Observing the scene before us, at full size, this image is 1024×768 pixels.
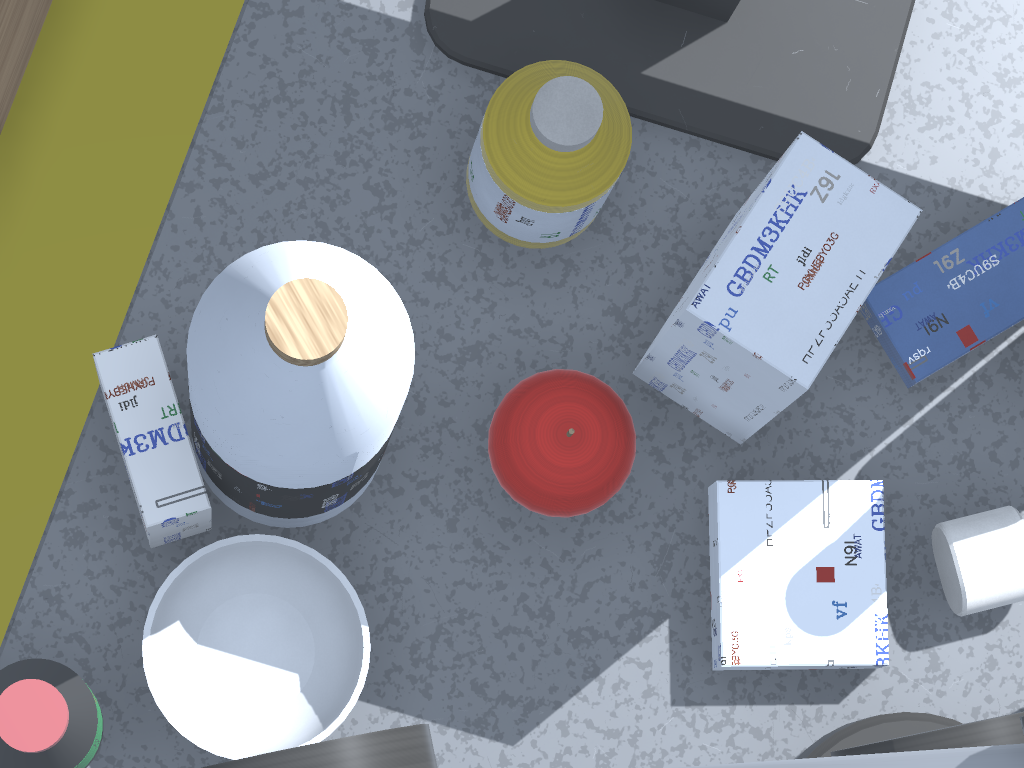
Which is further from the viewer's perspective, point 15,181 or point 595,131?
point 15,181

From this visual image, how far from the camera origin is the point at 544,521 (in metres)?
1.50

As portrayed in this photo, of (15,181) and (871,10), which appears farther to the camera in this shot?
(15,181)

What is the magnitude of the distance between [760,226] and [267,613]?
30.1 centimetres

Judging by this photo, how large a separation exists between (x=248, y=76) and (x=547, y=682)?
0.31 m

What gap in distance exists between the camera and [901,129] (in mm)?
1537

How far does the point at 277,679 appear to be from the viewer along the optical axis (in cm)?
147.0

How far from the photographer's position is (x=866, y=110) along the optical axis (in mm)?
1527

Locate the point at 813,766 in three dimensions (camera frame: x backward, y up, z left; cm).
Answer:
(-103.5, -12.1, -9.5)

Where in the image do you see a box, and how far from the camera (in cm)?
[778, 290], 133.9 cm

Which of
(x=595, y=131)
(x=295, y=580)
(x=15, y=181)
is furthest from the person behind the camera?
(x=15, y=181)

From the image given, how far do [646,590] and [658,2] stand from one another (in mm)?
274

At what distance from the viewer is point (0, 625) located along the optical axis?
7.820ft

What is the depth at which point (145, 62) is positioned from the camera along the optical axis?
8.051 feet

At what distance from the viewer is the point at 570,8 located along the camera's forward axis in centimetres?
152.1

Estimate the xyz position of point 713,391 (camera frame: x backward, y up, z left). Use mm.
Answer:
(-1441, -3, -89)

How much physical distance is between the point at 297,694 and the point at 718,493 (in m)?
0.21

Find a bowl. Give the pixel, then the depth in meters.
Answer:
(256, 646), 1.471 meters

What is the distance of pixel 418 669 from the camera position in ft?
4.86
